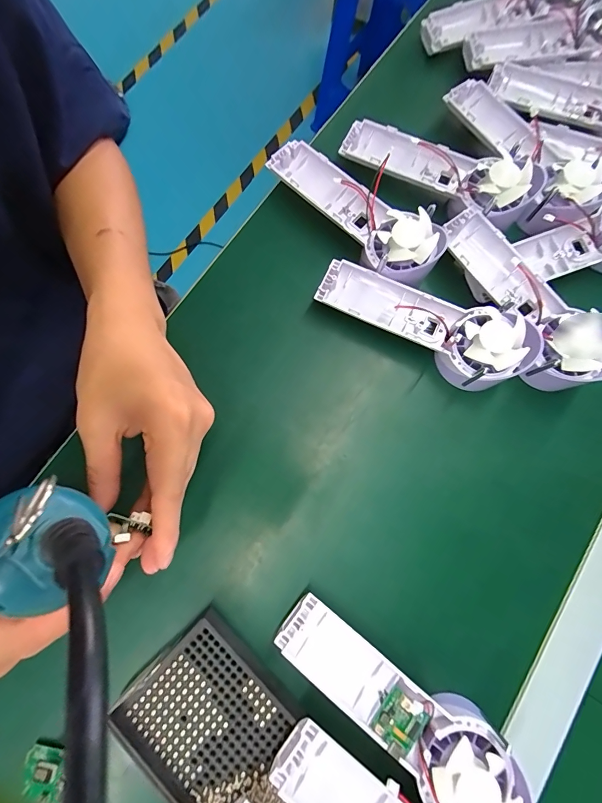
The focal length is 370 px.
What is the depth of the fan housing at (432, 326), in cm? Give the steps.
Edges: (313, 297), (535, 362)
Actual size ≈ 19.5 cm
Size in pixels = √((535 − 313)² + (362 − 297)²) = 231 px
Depth = focal length × actual size / size in pixels = 370 × 19.5 / 231 = 31.2 cm
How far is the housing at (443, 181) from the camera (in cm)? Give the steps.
Edges: (347, 131), (522, 211)
Actual size ≈ 17.1 cm
Size in pixels = √((522 − 347)² + (211 − 131)²) = 192 px
Depth = focal length × actual size / size in pixels = 370 × 17.1 / 192 = 33.0 cm
